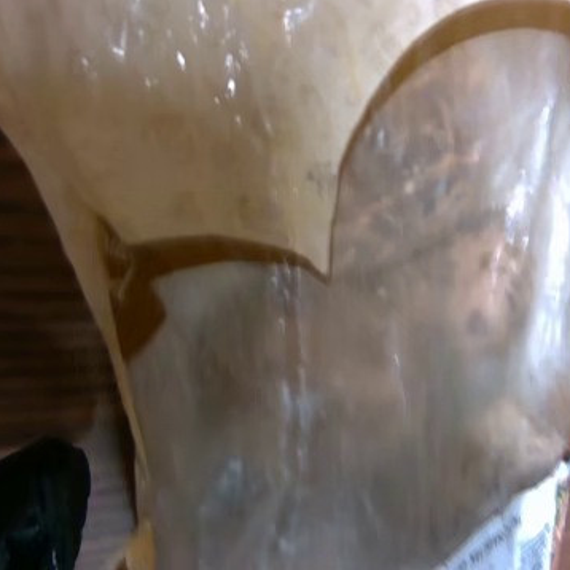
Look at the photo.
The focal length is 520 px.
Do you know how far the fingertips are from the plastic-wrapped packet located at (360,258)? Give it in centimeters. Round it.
Approximately 4 cm.

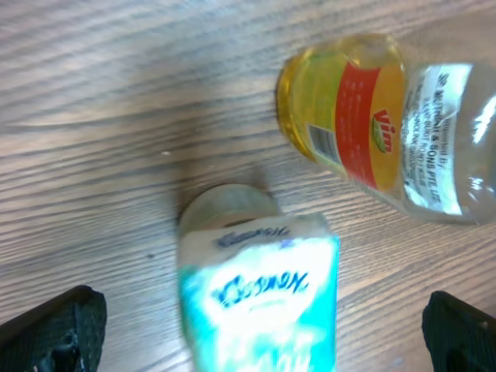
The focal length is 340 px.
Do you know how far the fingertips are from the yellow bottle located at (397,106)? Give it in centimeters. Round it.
Approximately 7 cm.

